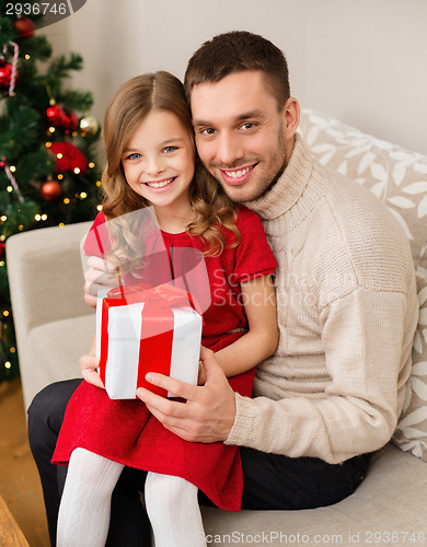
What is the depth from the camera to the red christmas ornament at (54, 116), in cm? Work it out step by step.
Edges: (55, 104), (55, 126)
Physical size across the line of sight: about 7.8 cm
Apparent size = 126 - 104 = 22 px
Focal length: about 630 px
Distance = focal length * physical size / apparent size = 630 * 7.8 / 22 = 223.4 cm
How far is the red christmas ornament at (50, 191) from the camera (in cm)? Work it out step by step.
Edges: (40, 190), (61, 190)
Physical size across the line of sight: about 7.7 cm
Apparent size = 61 - 40 = 21 px
Distance = focal length * physical size / apparent size = 630 * 7.7 / 21 = 231.0 cm
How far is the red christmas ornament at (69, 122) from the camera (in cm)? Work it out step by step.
Edges: (71, 112), (71, 131)
Physical size across the line of sight: about 7.1 cm
Apparent size = 131 - 112 = 19 px
Distance = focal length * physical size / apparent size = 630 * 7.1 / 19 = 235.4 cm
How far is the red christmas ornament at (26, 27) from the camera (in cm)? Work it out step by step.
Edges: (25, 17), (25, 37)
Physical size across the line of sight: about 7.0 cm
Apparent size = 37 - 17 = 20 px
Distance = focal length * physical size / apparent size = 630 * 7.0 / 20 = 220.5 cm
